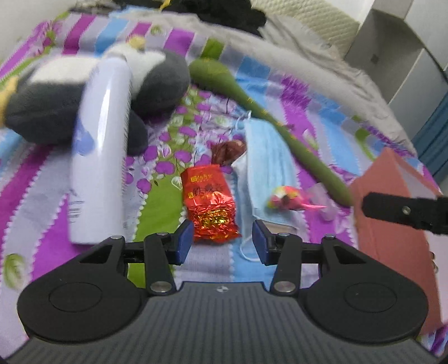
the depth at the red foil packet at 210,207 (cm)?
22.9 cm
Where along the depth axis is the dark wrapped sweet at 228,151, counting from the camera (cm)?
28.6 cm
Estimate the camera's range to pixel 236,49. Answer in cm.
46.7 cm
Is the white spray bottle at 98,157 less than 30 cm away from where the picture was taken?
Yes
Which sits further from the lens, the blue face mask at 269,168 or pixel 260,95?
Pixel 260,95
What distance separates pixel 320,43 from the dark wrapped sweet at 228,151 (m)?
0.984 m
